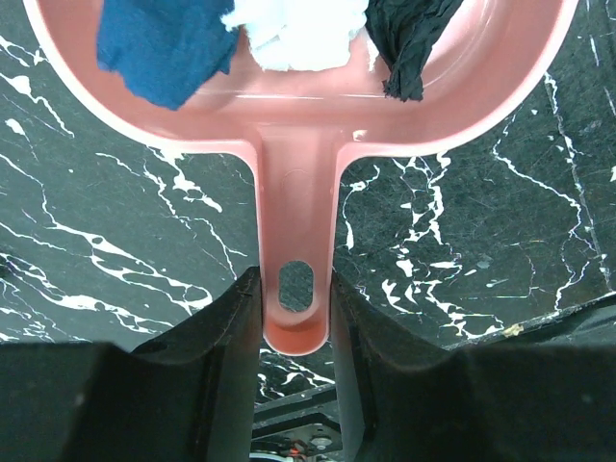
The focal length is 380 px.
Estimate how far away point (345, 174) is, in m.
0.164
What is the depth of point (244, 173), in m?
0.167
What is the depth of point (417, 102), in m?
0.124
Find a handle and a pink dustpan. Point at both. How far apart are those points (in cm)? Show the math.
Handle: at (295, 175), depth: about 11.7 cm
Pink dustpan: at (298, 125), depth: about 11.4 cm
Gap across the image: about 1.5 cm
Depth gap = 11.7 - 11.4 = 0.3 cm
Straight-line distance = sqrt(gap across the image^2 + depth gap^2) = sqrt(1.5^2 + 0.3^2) = 1.5 cm
